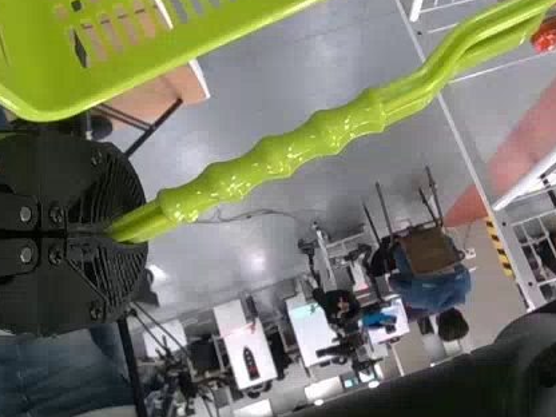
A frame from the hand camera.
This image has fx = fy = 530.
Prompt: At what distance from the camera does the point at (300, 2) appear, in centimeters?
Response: Close to 32.4 centimeters.

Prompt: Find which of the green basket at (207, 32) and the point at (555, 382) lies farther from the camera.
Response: Looks like the green basket at (207, 32).

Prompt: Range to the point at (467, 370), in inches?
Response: The camera is 9.7 inches from the point at (467, 370).

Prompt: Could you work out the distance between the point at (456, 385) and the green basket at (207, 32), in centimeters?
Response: 25.0 centimeters

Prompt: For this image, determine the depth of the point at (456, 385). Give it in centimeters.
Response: Roughly 24.2 centimeters from the viewpoint.

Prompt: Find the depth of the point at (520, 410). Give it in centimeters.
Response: The depth is 21.6 centimeters.

